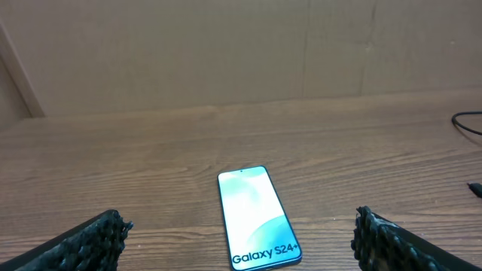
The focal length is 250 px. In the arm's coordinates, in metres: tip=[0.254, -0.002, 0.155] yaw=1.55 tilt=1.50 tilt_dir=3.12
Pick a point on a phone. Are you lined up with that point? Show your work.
Phone: at (263, 245)
Going straight down, the gripper lands: below the picture
Offset right in the picture ≈ 0.018 m
Offset up in the picture ≈ 0.103 m
Picture right, in the arm's axes = (cos(yaw), sin(yaw)) = (cos(1.55), sin(1.55)) = (0.021, 1.000)
Picture up, in the arm's axes = (-sin(yaw), cos(yaw)) = (-1.000, 0.021)
Move = offset right × picture right + offset up × picture up = 0.018 × (0.021, 1.000) + 0.103 × (-1.000, 0.021) = (-0.103, 0.020) m
New position = tip + move = (0.254, -0.002) + (-0.103, 0.020) = (0.151, 0.018) m
Distance to move = √((-0.103)² + 0.020²) = 0.105 m
Lined up (within 0.02 m)? 0.105 ≥ 0.02, so no
